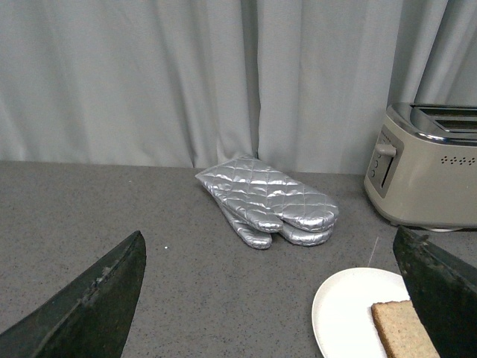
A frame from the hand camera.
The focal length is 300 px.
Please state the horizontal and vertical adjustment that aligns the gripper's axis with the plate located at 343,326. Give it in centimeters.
right by 12.3 centimeters, down by 27.5 centimeters
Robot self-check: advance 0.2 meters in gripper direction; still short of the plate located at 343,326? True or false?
false
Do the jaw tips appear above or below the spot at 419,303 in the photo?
above
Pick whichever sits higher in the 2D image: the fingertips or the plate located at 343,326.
the fingertips
